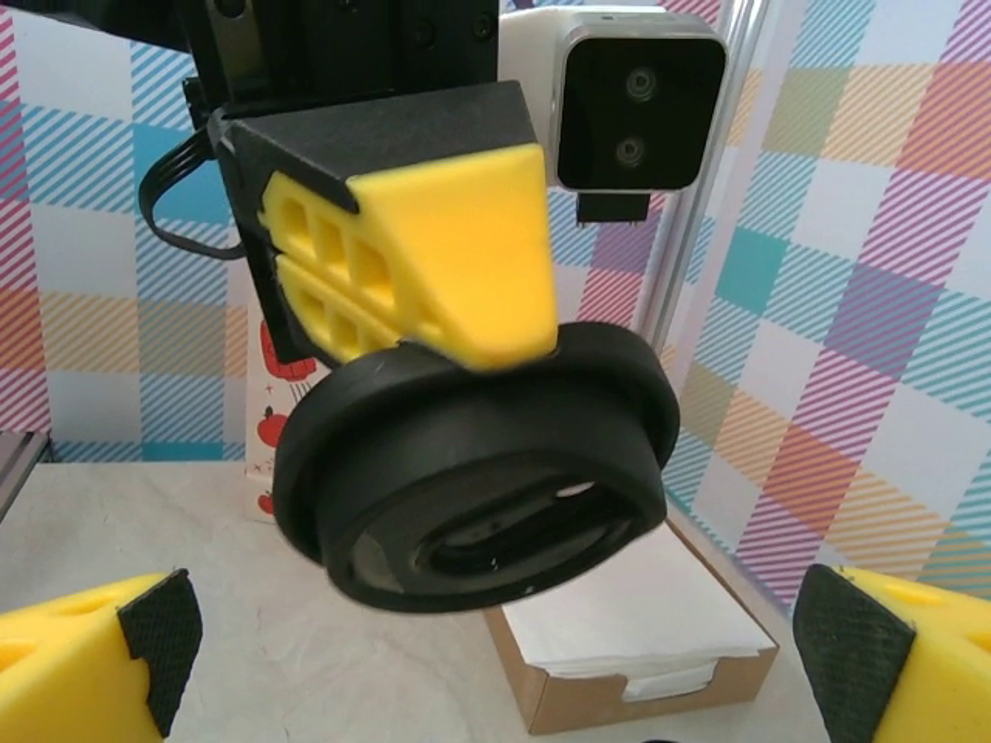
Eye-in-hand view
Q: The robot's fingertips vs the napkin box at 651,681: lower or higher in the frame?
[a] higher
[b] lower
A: a
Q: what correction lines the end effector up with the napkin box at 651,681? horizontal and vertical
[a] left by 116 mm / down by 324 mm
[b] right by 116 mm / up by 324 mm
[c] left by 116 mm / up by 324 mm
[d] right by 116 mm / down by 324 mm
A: d
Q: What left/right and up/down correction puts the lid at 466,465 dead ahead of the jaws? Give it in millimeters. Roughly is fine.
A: Left by 5 mm / up by 17 mm.
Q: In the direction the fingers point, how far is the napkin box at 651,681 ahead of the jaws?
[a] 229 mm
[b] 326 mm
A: a
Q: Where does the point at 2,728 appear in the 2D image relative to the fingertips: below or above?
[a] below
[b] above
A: a
